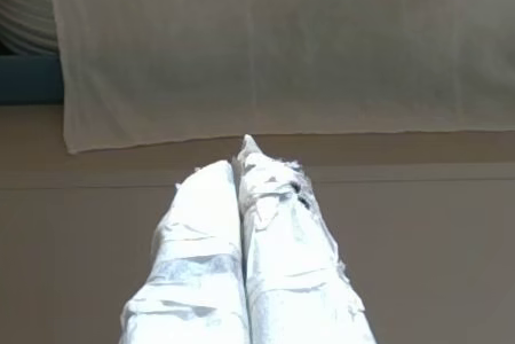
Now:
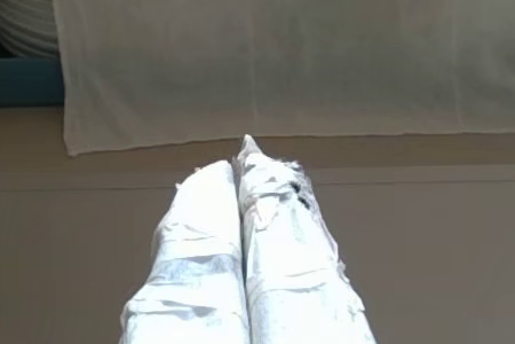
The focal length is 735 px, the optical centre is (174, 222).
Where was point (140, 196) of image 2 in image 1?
[140, 195]
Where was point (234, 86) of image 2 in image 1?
[234, 84]
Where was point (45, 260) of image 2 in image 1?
[45, 259]
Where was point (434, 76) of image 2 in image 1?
[435, 73]
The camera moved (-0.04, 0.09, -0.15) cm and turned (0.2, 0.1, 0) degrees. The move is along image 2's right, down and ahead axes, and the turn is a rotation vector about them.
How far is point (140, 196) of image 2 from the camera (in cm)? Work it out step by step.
In image 1: (140, 195)
Lens distortion: small
Without the rotation = (140, 195) rotated by (-0.2, -0.1, 0) degrees = (139, 198)
Disparity in y = 198 - 196 = 2 px, too small to triangulate
Estimated depth ~ 51.9 cm
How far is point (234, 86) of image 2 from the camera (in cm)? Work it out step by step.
In image 1: (234, 84)
Lens distortion: small
Without the rotation = (234, 84) rotated by (-0.2, -0.1, 0) degrees = (233, 87)
Disparity in x = 233 - 234 = -1 px, too small to triangulate
Estimated depth ~ 53.9 cm
